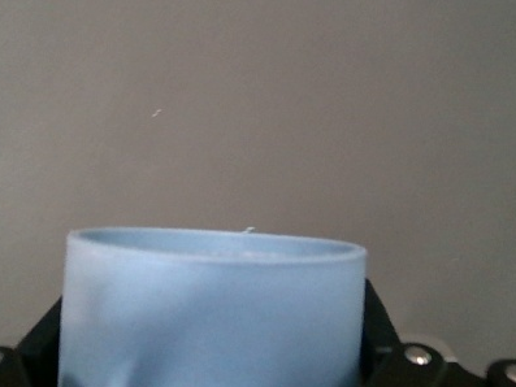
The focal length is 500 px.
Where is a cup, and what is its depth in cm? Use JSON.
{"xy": [202, 333], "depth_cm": 9.6}
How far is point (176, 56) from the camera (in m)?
0.49
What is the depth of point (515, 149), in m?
0.51
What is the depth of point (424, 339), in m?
0.55
